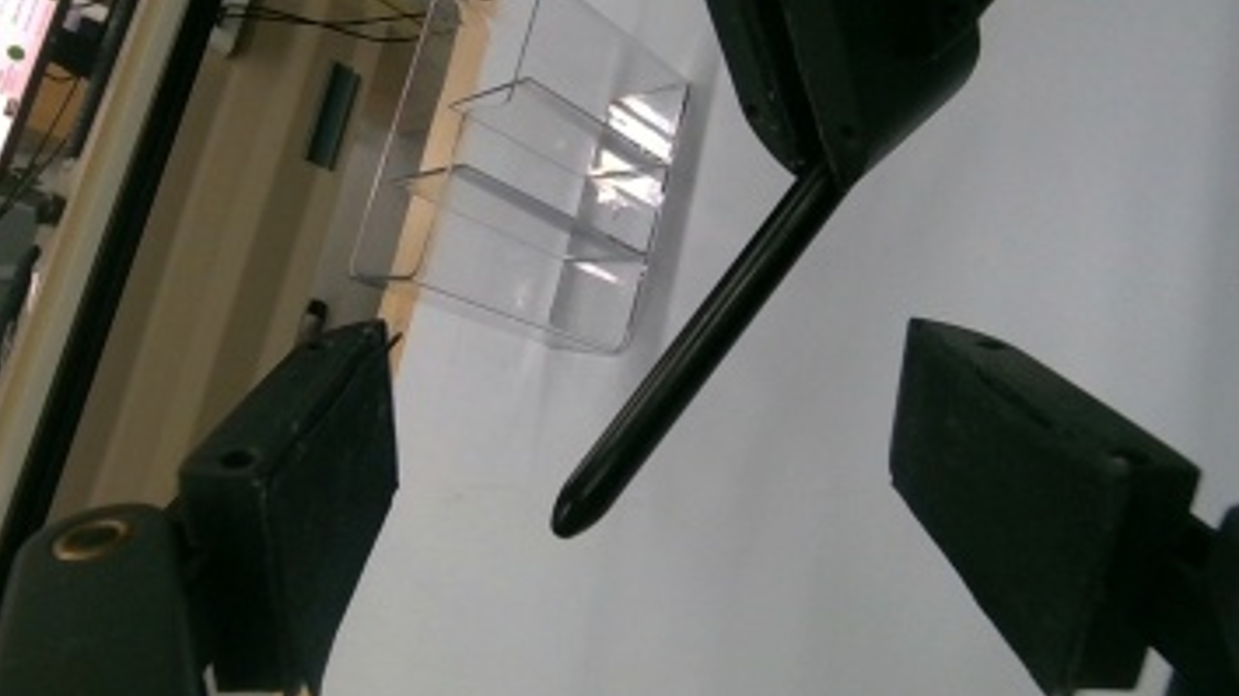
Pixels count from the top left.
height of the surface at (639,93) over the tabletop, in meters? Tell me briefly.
Relative to the tabletop, the height of the surface at (639,93) is 0.027 meters.
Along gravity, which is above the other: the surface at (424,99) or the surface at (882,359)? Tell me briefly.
The one that's higher is the surface at (424,99).
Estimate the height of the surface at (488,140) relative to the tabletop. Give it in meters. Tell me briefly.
Measured up from the tabletop, the surface at (488,140) is at 0.089 meters.
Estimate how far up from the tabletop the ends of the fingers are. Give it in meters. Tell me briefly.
The fingertips are 0.134 meters off the tabletop.
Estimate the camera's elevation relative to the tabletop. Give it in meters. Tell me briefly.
The camera is 0.212 meters above the tabletop.
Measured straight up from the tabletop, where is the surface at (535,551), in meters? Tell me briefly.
Measured up from the tabletop, the surface at (535,551) is at 0.000 meters.
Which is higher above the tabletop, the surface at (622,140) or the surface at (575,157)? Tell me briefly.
The one that's higher is the surface at (575,157).
